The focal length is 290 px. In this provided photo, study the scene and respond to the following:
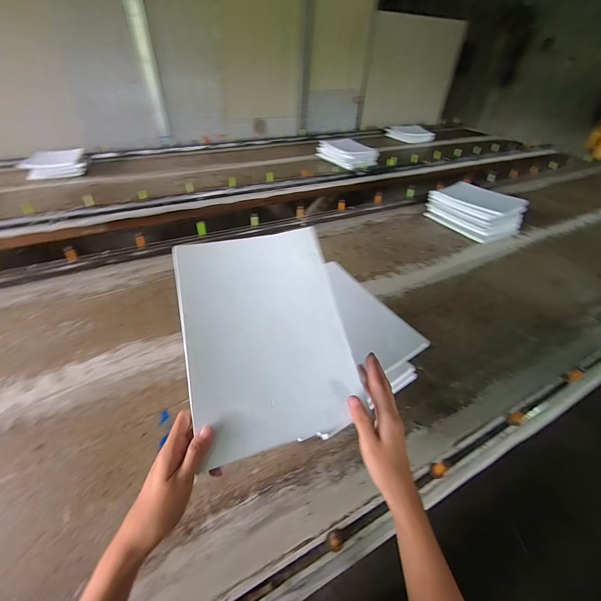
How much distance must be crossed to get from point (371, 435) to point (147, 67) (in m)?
2.45

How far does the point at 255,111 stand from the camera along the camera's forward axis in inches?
86.89

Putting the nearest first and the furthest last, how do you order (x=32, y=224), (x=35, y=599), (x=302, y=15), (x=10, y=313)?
(x=35, y=599) → (x=10, y=313) → (x=32, y=224) → (x=302, y=15)

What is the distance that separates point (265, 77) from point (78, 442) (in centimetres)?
247.4

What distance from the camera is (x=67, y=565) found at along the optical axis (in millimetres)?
385

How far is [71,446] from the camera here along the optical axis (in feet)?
1.63

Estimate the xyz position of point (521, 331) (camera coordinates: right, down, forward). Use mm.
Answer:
(540, 74, 722)

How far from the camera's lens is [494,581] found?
3.720 feet

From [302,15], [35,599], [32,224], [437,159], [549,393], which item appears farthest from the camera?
[302,15]

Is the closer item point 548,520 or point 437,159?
point 548,520

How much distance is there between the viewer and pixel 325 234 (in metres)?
1.12

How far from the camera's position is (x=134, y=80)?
73.64 inches

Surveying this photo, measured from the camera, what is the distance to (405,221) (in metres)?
1.20

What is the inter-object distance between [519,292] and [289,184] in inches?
41.50

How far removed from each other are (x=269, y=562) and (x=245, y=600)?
0.185ft

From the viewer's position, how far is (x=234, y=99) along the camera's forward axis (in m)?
2.08

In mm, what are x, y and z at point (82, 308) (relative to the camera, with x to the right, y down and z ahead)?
(-560, 21, 742)

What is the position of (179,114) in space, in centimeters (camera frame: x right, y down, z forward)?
(-83.5, -128.8, 200.5)

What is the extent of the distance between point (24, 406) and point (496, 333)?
1.05 meters

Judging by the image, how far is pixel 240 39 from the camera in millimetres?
1915

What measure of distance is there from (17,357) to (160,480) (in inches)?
23.55

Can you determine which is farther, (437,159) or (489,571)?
(437,159)

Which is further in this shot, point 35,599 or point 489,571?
point 489,571
